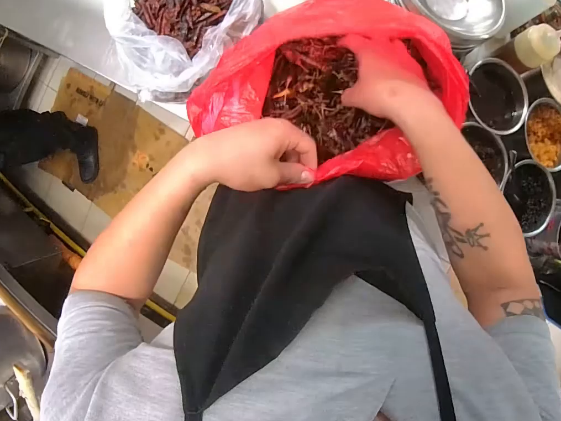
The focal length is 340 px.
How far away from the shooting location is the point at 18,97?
124.9 centimetres

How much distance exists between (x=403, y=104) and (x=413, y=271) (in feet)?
0.550

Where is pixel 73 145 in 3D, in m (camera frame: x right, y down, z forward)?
(-0.947, -0.279, 1.328)

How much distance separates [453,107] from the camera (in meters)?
0.325

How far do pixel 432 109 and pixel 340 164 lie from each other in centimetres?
12.5

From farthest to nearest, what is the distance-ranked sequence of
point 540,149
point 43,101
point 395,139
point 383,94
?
1. point 43,101
2. point 540,149
3. point 395,139
4. point 383,94

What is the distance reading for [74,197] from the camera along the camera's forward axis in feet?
4.786

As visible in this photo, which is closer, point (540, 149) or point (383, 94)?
point (383, 94)

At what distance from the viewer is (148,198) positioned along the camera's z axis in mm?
314

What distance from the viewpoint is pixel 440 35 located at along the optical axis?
291 mm

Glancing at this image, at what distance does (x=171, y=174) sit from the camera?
0.313m

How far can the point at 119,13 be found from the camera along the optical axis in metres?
0.439

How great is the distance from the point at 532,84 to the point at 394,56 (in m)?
0.363

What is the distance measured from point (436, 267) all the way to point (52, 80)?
1807 millimetres

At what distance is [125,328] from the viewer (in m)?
0.295

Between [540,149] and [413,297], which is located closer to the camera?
[413,297]

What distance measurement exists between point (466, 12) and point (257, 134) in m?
0.390

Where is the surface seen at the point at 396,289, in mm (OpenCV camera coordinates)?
(94, 65, 261)

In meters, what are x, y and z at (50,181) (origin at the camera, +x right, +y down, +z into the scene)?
(-1.154, -0.125, 1.423)

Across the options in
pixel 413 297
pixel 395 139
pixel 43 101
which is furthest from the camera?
pixel 43 101

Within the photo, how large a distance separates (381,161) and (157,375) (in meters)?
0.319

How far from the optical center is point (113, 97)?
4.413ft
